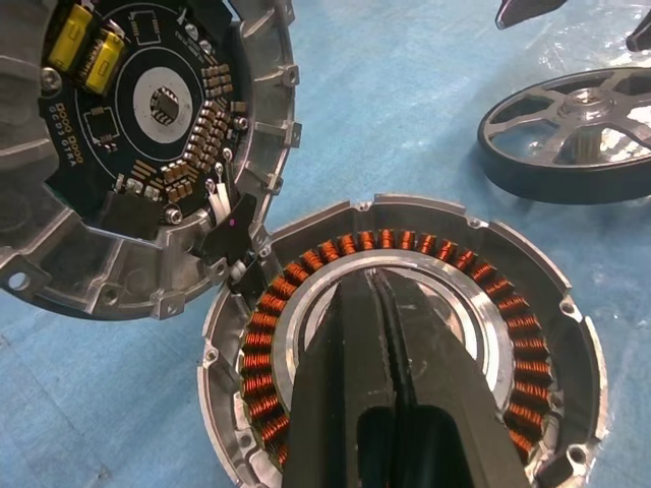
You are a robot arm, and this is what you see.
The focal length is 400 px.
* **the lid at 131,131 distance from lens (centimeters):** 8.4
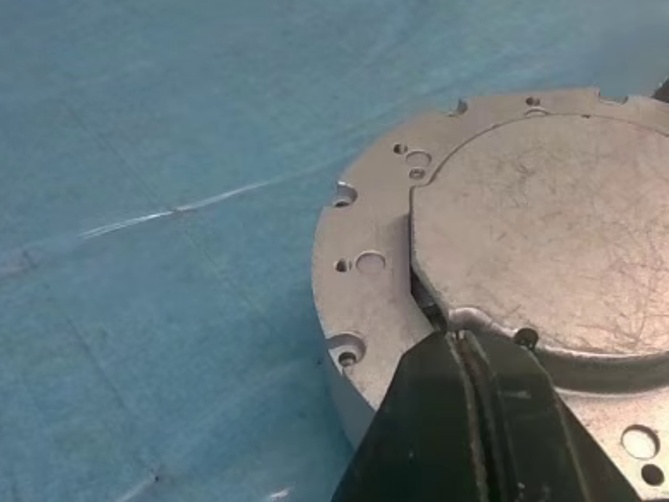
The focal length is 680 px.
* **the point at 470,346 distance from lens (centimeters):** 9.4
